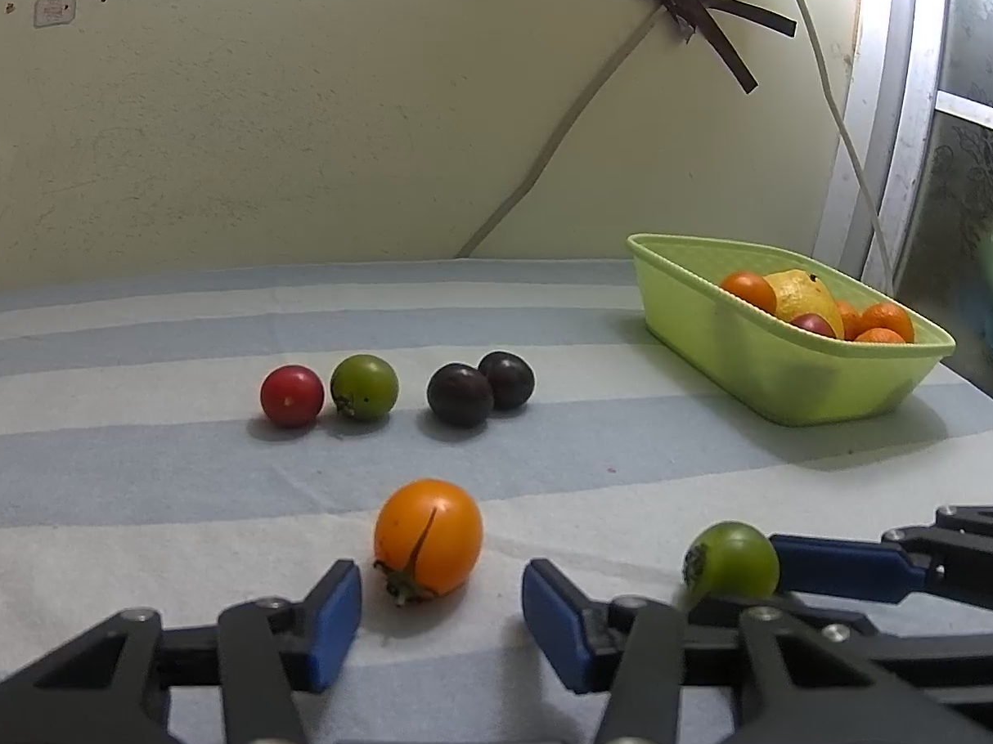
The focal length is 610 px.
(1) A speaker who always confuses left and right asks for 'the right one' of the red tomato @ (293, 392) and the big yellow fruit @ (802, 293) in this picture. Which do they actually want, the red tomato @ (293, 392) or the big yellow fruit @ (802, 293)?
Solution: the red tomato
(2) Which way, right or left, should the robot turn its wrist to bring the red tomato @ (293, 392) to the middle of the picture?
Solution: left
